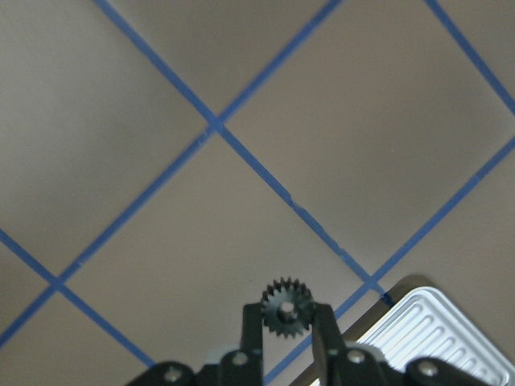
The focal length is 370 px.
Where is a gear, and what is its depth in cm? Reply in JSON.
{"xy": [286, 301], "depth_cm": 15.7}
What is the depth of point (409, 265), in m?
0.42
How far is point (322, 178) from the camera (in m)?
0.40
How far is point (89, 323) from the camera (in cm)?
40.7
